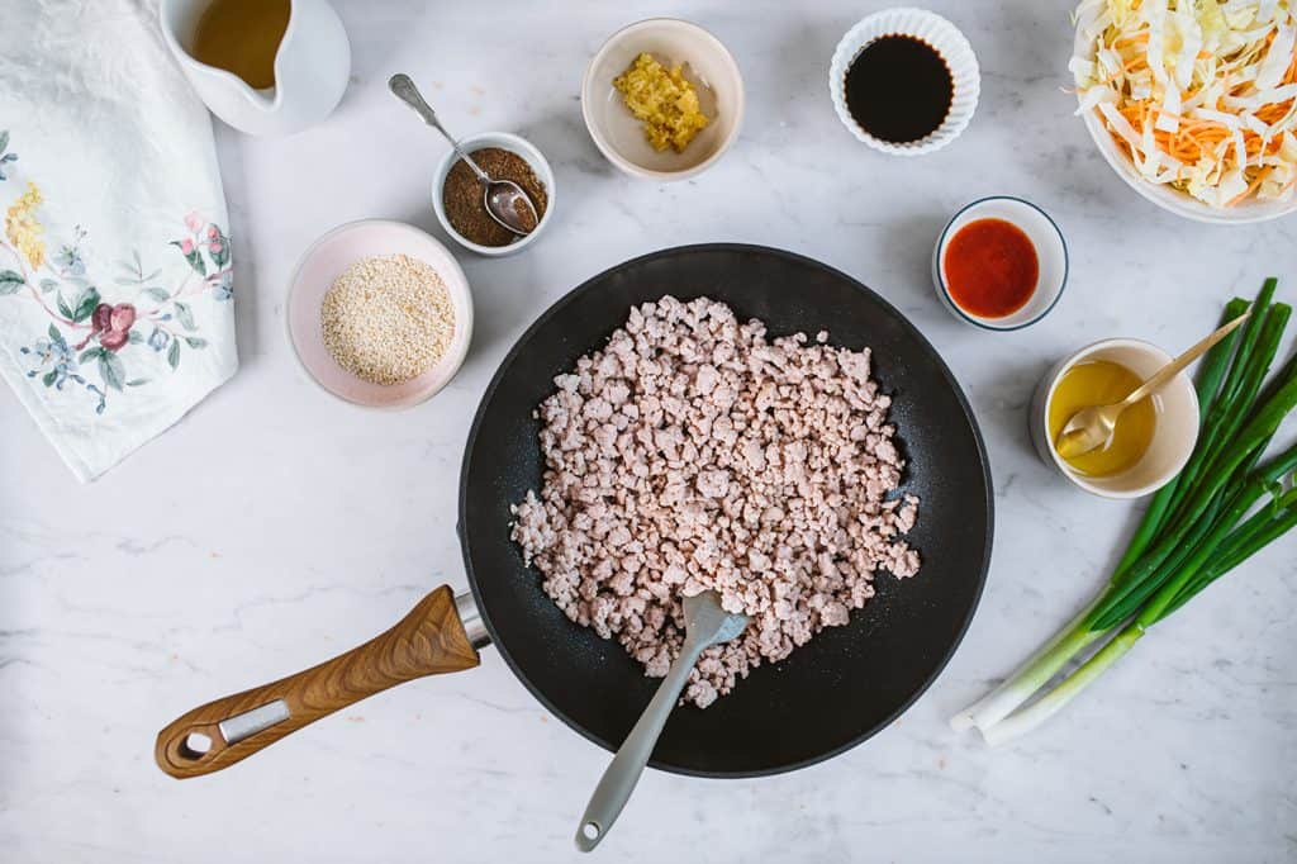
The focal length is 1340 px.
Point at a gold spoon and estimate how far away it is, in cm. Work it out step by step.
Location: (1106, 416)
Opposite edges: (1060, 451), (1249, 312)
Apparent size = sqrt((1249 - 1060)^2 + (451 - 312)^2) = 235 px
Physical size: about 13.0 cm
Depth = focal length * physical size / apparent size = 1340 * 13.0 / 235 = 74.1 cm
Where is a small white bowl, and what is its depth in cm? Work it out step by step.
Location: (323, 279)
Opposite edges: (340, 226), (409, 407)
Apparent size = sqrt((409 - 340)^2 + (407 - 226)^2) = 194 px
Physical size: about 10.6 cm
Depth = focal length * physical size / apparent size = 1340 * 10.6 / 194 = 73.2 cm
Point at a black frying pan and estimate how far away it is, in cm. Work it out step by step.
Location: (597, 665)
Opposite edges: (162, 737), (979, 438)
Apparent size = sqrt((979 - 162)^2 + (737 - 438)^2) = 870 px
Physical size: about 47.4 cm
Depth = focal length * physical size / apparent size = 1340 * 47.4 / 870 = 73.0 cm
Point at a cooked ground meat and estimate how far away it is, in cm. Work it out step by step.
Location: (714, 488)
Opposite edges: (512, 507), (898, 480)
Apparent size = sqrt((898 - 512)^2 + (507 - 480)^2) = 387 px
Physical size: about 21.5 cm
Depth = focal length * physical size / apparent size = 1340 * 21.5 / 387 = 74.4 cm
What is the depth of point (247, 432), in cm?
77.3
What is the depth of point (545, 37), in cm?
77.5
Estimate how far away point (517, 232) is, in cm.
74.8
